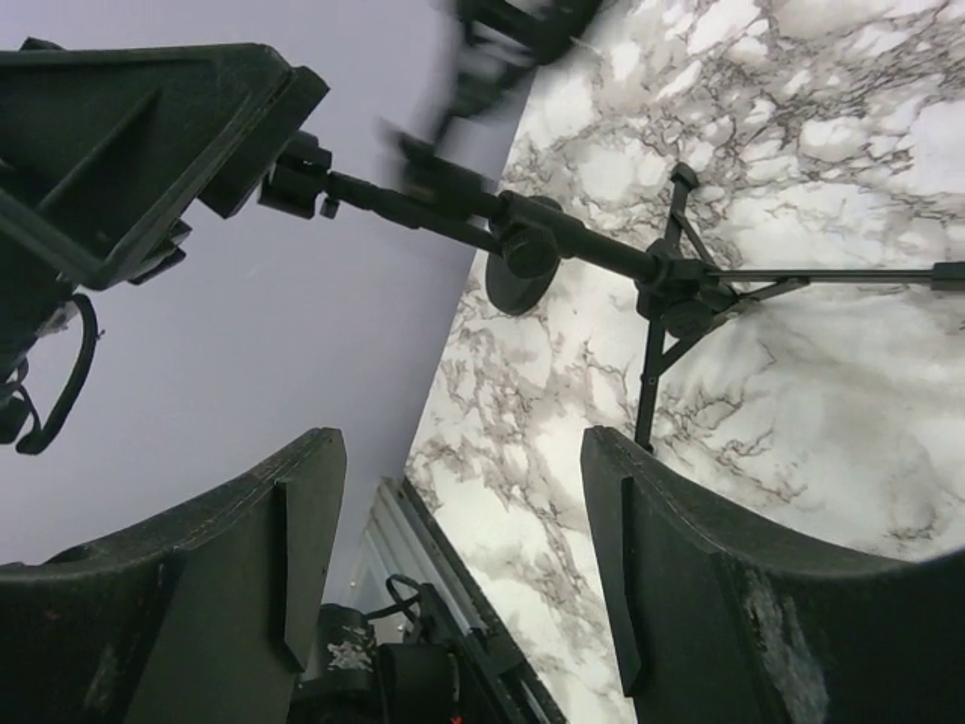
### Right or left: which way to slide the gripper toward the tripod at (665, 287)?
right

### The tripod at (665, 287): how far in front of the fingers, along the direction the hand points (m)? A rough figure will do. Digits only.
0.13

